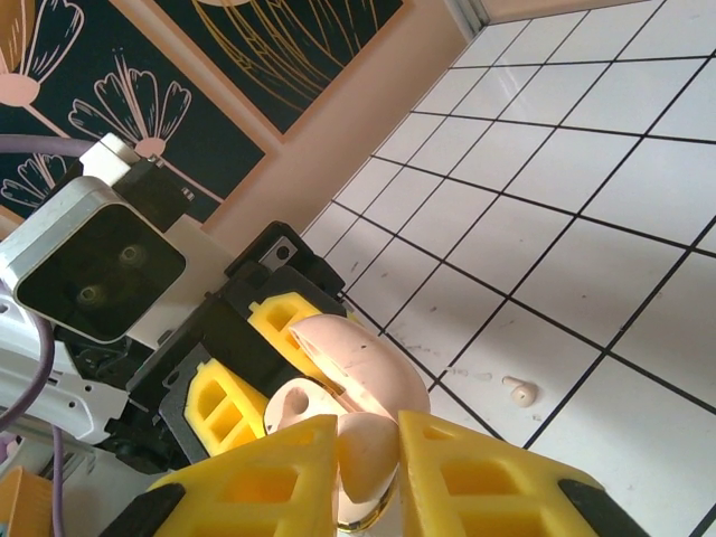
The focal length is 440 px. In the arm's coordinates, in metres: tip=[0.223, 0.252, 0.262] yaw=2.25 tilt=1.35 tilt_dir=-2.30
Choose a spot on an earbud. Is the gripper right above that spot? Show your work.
Earbud: pixel (367, 448)
Where the gripper would land: (367, 436)
Gap right in the picture: about -0.001 m
Gap up in the picture: about -0.003 m
Picture right, in the arm's axes = (cos(yaw), sin(yaw)) = (cos(2.25), sin(2.25)) = (-0.628, 0.778)
Picture up, in the arm's axes = (-sin(yaw), cos(yaw)) = (-0.778, -0.628)
Move = gap right * picture right + gap up * picture up = -0.001 * (-0.628, 0.778) + (-0.003) * (-0.778, -0.628) = (0.003, 0.001) m
New position = tip + move = (0.223, 0.252) + (0.003, 0.001) = (0.226, 0.253) m
Length of the move = sqrt(0.003^2 + 0.001^2) = 0.003 m
Lined up (within 0.02 m)? 0.003 < 0.02, so yes
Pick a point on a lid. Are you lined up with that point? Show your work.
Lid: pixel (358, 364)
Where the gripper would land: (367, 436)
Gap right in the picture: about -0.007 m
Gap up in the picture: about 0.025 m
Picture right, in the arm's axes = (cos(yaw), sin(yaw)) = (cos(2.25), sin(2.25)) = (-0.628, 0.778)
Picture up, in the arm's axes = (-sin(yaw), cos(yaw)) = (-0.778, -0.628)
Move = gap right * picture right + gap up * picture up = -0.007 * (-0.628, 0.778) + 0.025 * (-0.778, -0.628) = (-0.015, -0.021) m
New position = tip + move = (0.223, 0.252) + (-0.015, -0.021) = (0.208, 0.231) m
Length of the move = sqrt((-0.015)^2 + (-0.021)^2) = 0.026 m
Lined up (within 0.02 m)? 0.026 >= 0.02, so no
